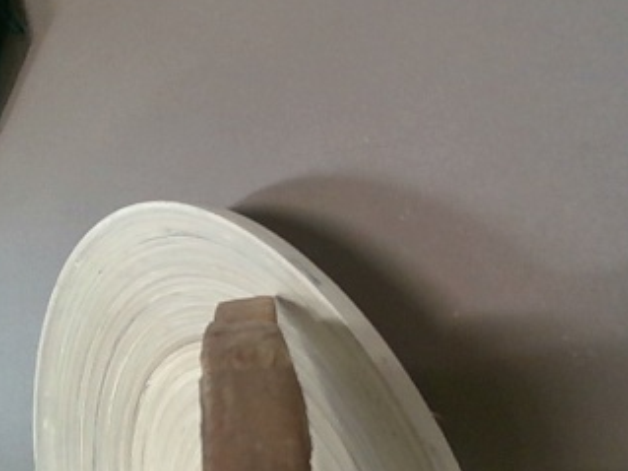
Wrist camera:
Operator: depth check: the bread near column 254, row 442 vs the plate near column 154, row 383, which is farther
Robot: The plate
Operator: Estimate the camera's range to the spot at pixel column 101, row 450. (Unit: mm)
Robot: 387 mm
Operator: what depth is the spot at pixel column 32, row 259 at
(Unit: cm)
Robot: 49 cm
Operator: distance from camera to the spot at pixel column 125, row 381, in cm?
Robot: 37 cm
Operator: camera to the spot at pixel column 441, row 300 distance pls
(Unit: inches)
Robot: 10 in
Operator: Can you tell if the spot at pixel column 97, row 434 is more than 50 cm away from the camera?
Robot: No
